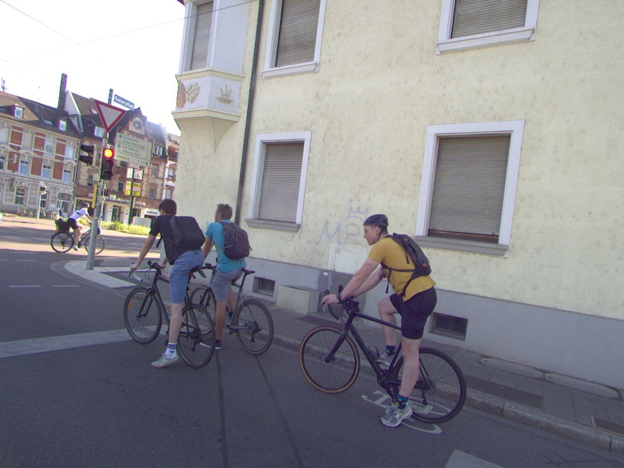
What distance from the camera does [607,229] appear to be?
5.34m

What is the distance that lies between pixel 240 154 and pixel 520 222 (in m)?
6.20

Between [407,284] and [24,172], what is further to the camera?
[24,172]

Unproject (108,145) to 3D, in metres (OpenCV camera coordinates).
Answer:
(-30.40, -12.77, 58.87)

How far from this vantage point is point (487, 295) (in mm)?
6094

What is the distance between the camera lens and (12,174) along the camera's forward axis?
162 ft

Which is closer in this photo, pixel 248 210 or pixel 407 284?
pixel 407 284

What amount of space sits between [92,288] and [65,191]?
55.3 metres

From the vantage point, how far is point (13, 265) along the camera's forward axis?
9618 mm

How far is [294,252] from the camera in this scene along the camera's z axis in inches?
323

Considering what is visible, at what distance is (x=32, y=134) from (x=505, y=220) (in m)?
60.8

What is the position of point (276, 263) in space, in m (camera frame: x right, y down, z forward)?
(-0.76, 0.62, 8.35)

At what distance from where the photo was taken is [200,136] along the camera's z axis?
32.4 ft

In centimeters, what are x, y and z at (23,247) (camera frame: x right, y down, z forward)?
(-1010, 44, 1378)

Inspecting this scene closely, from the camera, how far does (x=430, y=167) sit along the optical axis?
674 centimetres

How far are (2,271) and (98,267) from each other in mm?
2544

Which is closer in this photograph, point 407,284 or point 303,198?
point 407,284

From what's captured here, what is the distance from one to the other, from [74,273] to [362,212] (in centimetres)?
725

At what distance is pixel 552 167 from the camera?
5.76 metres

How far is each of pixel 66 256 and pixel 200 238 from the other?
36.0 feet

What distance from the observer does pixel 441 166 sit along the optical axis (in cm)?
681

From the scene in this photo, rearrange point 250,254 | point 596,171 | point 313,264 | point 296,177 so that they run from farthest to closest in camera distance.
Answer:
point 296,177 → point 313,264 → point 596,171 → point 250,254

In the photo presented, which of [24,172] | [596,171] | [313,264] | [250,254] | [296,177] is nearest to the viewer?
[250,254]
